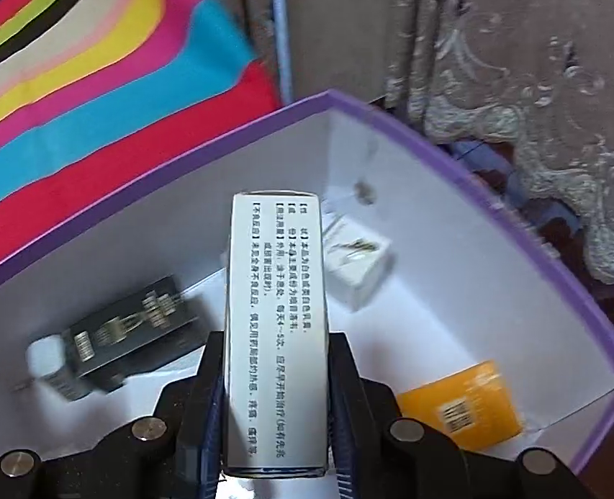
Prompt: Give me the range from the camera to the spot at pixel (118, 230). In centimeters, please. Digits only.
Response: 24.0

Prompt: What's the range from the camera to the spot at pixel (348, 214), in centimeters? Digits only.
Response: 33.6

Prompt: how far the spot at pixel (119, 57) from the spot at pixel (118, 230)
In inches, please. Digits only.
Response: 7.0

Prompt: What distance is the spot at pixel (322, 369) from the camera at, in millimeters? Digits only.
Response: 94

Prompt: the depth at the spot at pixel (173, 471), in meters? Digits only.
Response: 0.068

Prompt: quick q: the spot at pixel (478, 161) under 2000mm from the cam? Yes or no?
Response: Yes.

